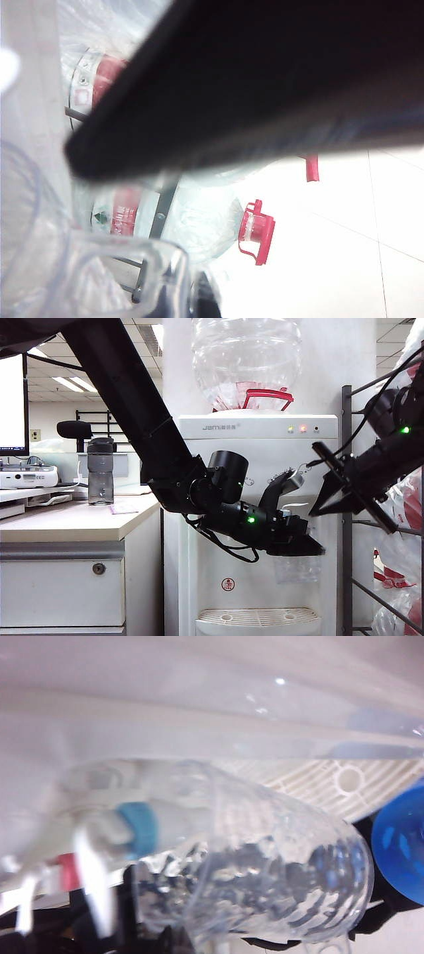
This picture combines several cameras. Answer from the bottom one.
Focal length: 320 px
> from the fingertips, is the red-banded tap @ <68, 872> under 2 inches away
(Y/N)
N
